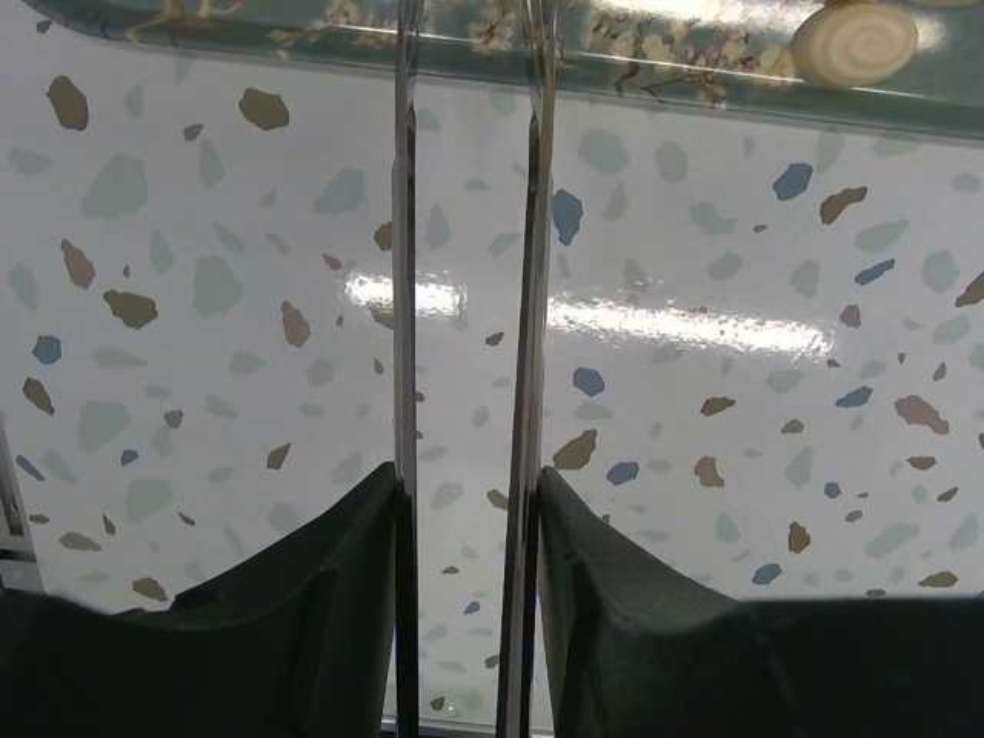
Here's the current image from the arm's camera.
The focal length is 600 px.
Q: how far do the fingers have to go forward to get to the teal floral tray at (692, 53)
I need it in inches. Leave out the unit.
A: 5.7
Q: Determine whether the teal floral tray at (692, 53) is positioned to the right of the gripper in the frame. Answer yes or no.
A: yes
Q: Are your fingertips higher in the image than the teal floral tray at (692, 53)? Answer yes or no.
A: no
